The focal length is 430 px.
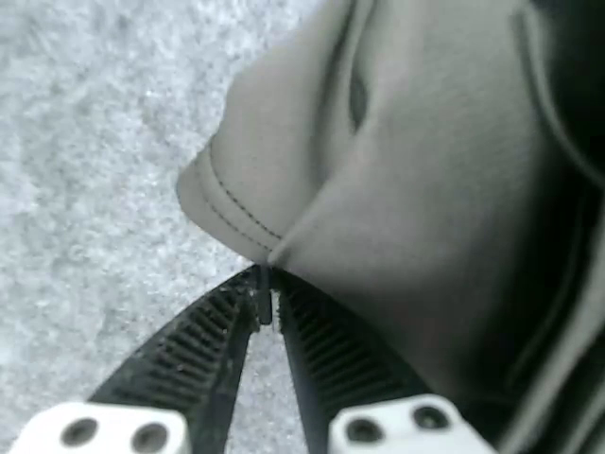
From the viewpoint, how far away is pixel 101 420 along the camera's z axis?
7.4cm

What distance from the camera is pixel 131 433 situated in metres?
0.07

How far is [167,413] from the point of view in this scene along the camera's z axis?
7.5cm

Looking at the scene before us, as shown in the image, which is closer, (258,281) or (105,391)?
(105,391)

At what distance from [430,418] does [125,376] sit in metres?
0.06

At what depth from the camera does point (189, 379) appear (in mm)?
88

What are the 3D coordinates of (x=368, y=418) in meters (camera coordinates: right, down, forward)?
(0.012, 0.034, 0.075)

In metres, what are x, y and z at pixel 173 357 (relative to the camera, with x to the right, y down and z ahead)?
(-0.027, 0.029, 0.093)

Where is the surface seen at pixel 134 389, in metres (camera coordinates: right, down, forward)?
(-0.032, 0.033, 0.085)

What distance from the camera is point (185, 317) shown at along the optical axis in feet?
0.34

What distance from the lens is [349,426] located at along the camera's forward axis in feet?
0.24

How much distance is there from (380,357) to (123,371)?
0.05m

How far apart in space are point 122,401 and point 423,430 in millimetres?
55

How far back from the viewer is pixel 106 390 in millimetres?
84

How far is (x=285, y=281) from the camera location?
0.410 ft

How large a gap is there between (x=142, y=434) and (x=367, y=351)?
0.157 feet

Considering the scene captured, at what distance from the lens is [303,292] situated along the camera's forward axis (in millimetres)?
119

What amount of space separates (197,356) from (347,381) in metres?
0.03
